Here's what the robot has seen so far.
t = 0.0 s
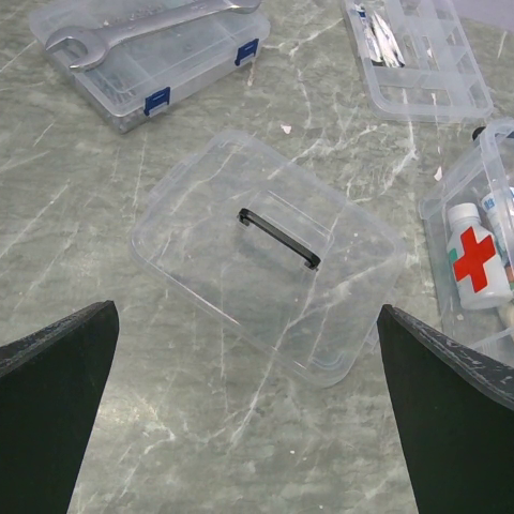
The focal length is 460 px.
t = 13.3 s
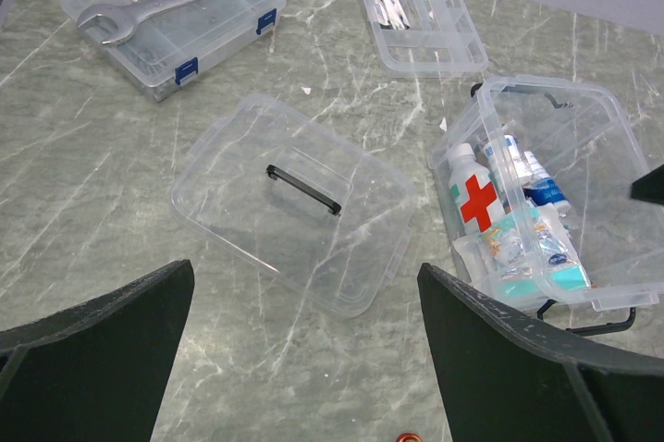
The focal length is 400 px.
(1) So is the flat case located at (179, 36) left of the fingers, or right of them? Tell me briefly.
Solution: Going by the photo, left.
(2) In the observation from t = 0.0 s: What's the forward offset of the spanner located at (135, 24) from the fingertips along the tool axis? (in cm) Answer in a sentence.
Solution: That'd be 36.4 centimeters.
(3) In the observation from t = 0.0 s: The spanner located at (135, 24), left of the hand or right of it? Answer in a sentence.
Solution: That's left.
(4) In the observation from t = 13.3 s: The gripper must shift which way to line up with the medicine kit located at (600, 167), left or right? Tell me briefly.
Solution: Easy: right.
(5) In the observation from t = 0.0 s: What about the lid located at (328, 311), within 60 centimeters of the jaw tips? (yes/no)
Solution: Yes.
